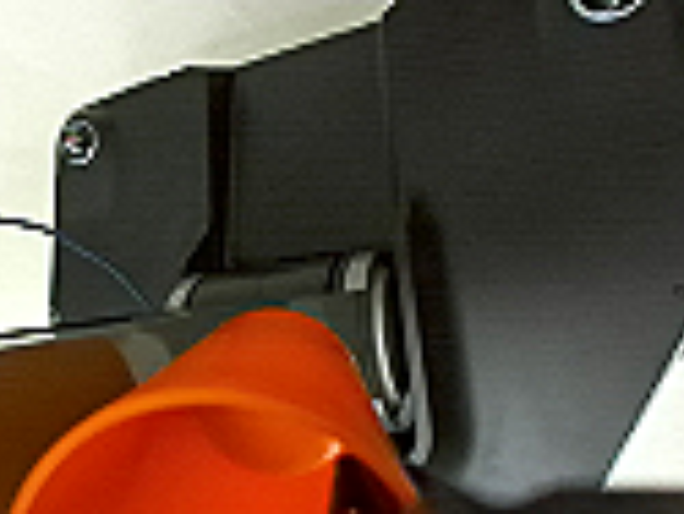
Input: Is the spot at pixel <538, 358> at less than 64 cm from the camera?
Output: Yes
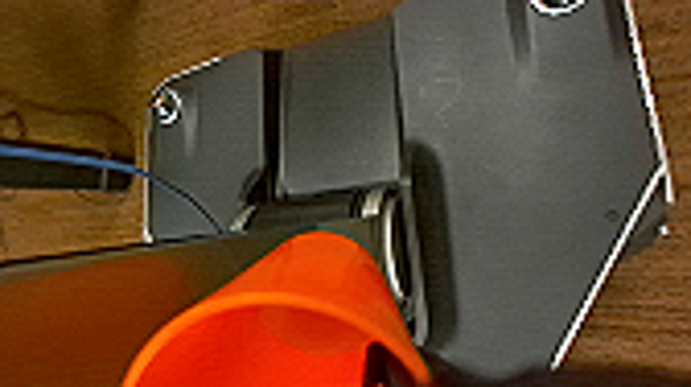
Input: Is the spot at pixel <133, 282> at less than 10 cm from the camera?
Output: No
